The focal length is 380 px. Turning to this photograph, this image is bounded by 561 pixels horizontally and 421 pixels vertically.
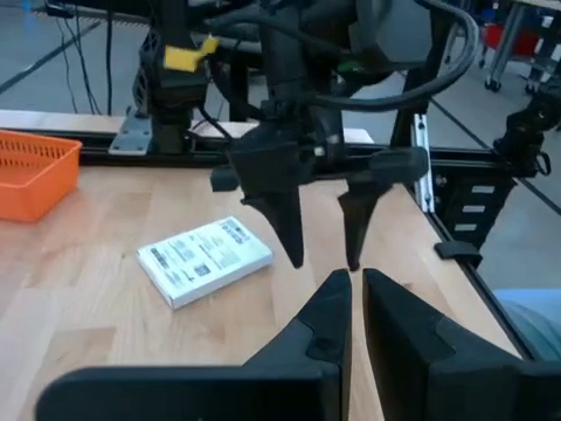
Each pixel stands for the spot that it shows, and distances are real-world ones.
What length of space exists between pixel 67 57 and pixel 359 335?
410.2cm

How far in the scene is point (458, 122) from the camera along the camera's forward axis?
3.046 m

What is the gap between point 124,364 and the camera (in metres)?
0.311

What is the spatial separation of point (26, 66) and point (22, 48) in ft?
1.725

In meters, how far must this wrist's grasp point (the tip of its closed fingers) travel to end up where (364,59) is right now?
0.157

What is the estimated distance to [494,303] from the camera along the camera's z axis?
386 millimetres

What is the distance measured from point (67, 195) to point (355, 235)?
1.239 feet

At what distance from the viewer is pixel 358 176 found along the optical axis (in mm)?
265

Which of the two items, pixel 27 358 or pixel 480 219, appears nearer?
pixel 27 358

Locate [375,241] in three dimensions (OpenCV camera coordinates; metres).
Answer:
(0.119, 0.038, 0.462)

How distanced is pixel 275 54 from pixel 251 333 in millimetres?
232

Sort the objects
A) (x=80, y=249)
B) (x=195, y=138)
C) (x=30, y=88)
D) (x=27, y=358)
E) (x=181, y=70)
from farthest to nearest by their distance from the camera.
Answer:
1. (x=30, y=88)
2. (x=195, y=138)
3. (x=181, y=70)
4. (x=80, y=249)
5. (x=27, y=358)

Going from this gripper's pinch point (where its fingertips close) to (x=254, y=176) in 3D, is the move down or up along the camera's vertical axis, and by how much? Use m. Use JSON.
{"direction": "up", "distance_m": 0.043}

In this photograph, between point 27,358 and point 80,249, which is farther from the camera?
point 80,249

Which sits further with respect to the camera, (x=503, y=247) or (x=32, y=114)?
(x=503, y=247)

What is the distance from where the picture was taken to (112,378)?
1.44 inches

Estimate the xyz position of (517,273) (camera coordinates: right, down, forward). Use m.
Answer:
(1.112, 0.294, 1.666)

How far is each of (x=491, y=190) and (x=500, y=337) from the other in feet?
1.203

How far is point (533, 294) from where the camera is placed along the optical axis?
2.315 feet

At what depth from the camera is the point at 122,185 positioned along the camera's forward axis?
51.7cm

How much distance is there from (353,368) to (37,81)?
3609mm

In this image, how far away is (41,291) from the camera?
0.365 metres

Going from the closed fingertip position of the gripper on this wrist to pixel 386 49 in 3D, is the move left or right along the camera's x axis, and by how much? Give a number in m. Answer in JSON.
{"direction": "right", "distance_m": 0.038}

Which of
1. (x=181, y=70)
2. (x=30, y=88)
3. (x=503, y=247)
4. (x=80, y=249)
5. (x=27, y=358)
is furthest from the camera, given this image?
(x=30, y=88)

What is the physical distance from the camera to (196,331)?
339 millimetres

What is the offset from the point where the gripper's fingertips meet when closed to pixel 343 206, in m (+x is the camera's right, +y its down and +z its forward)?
(0.026, -0.023, 0.173)

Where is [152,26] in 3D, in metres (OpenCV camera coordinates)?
(-0.154, -0.224, 0.479)
